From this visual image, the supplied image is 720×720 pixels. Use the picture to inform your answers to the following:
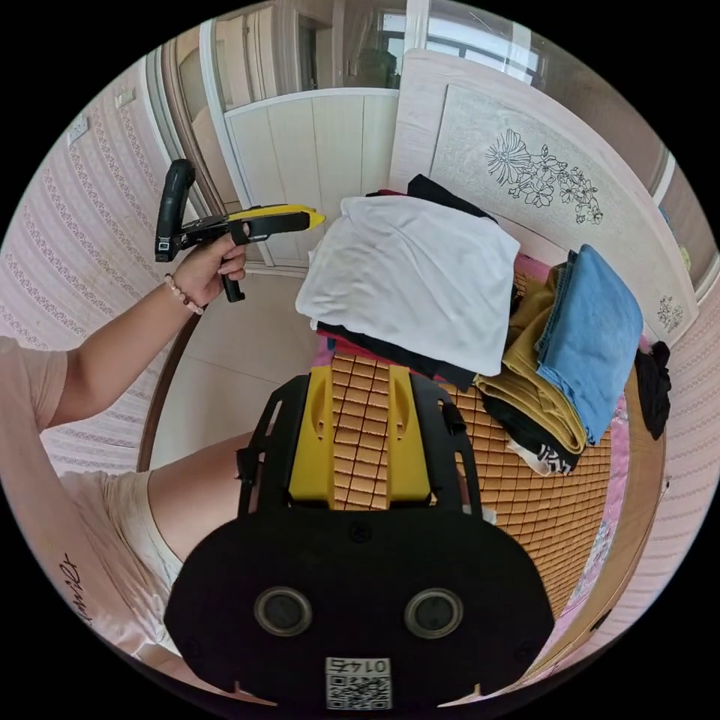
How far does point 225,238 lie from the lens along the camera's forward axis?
18.5cm

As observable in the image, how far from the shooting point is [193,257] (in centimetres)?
18.1
